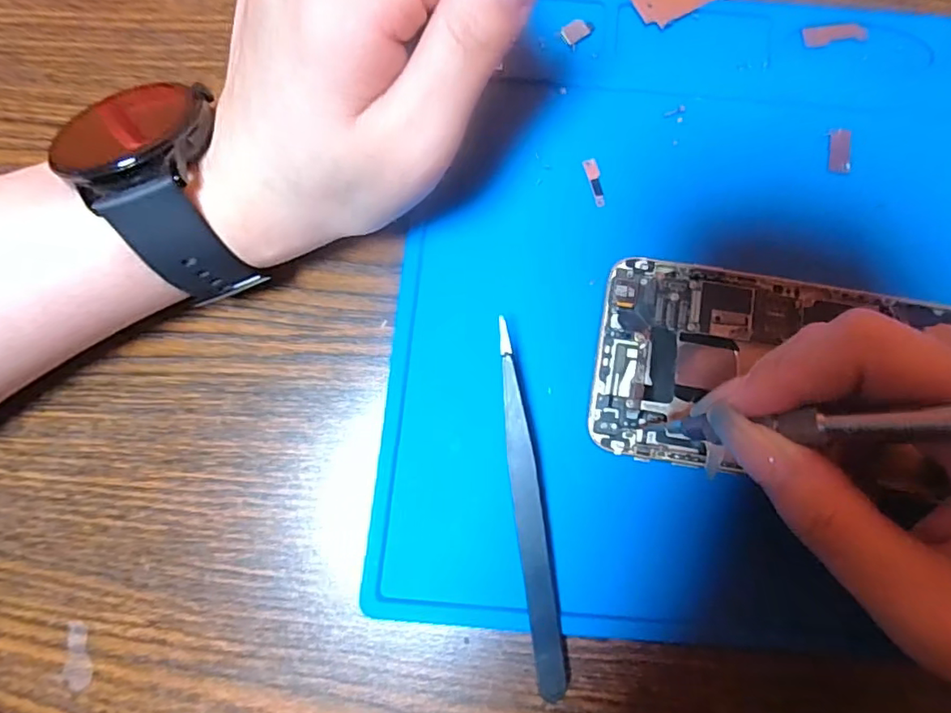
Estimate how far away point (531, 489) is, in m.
0.167
